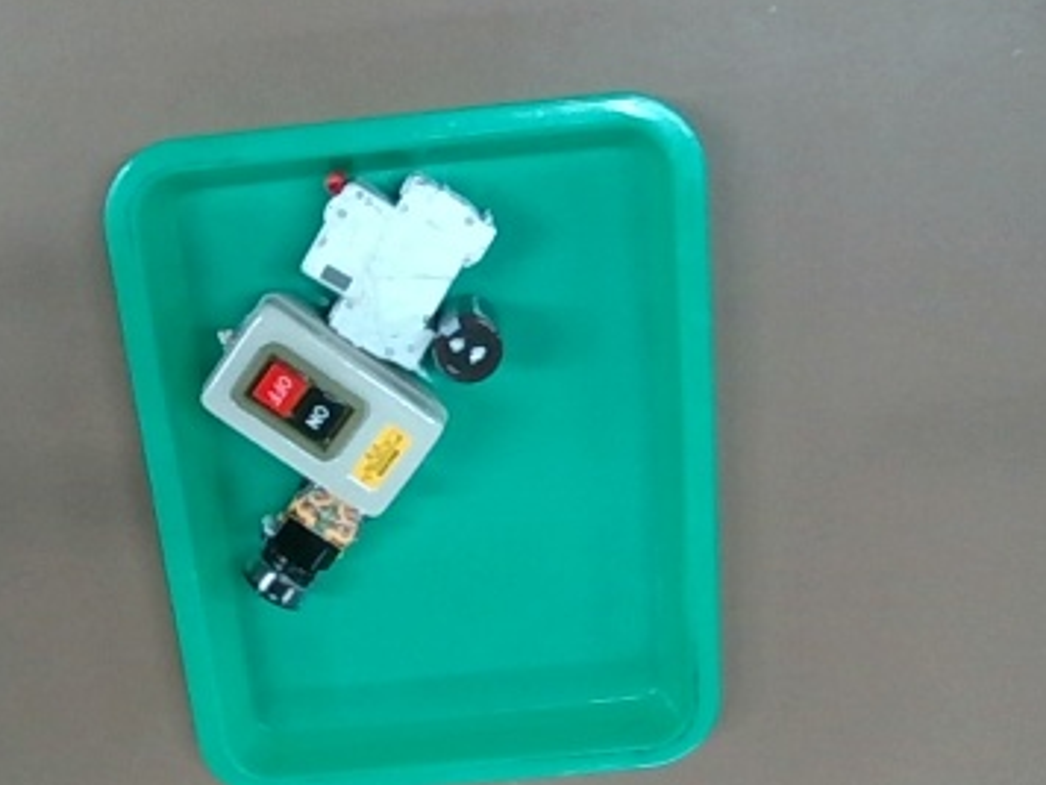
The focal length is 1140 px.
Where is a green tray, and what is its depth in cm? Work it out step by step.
Position in the image: (521, 621)
Edge pixels: (397, 115), (464, 779)
Apparent span = √((464 - 397)² + (779 - 115)²) = 667 px
Actual span ≈ 33.1 cm
Depth = focal length × actual span / apparent span = 1140 × 33.1 / 667 = 56.6 cm
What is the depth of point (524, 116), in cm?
48.9
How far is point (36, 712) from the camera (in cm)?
60.5
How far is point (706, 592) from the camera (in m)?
0.555
